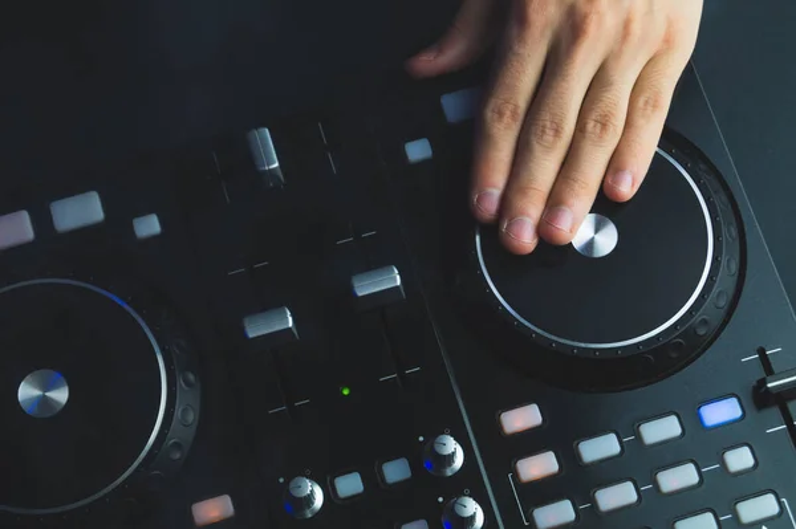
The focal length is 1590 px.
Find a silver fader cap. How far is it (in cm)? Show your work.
Position in the image: (265, 157)
Opposite edges: (255, 129), (276, 186)
Apparent span = sqrt((276 - 255)**2 + (186 - 129)**2) = 61 px
Actual span ~ 3.0 cm
Distance from the camera = focal length * actual span / apparent span = 1590 * 3.0 / 61 = 78.2 cm
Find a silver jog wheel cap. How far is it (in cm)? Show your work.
Position in the image: (43, 394)
Opposite edges: (21, 407), (65, 379)
Apparent span = sqrt((65 - 21)**2 + (407 - 379)**2) = 52 px
Actual span ~ 2.4 cm
Distance from the camera = focal length * actual span / apparent span = 1590 * 2.4 / 52 = 73.4 cm
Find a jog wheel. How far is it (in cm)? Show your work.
Position in the image: (624, 280)
Opposite edges: (504, 349), (735, 214)
Apparent span = sqrt((735 - 504)**2 + (349 - 214)**2) = 268 px
Actual span ~ 12.7 cm
Distance from the camera = focal length * actual span / apparent span = 1590 * 12.7 / 268 = 75.3 cm
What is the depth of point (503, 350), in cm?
75.5
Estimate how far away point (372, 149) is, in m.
0.792
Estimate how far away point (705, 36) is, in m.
0.865
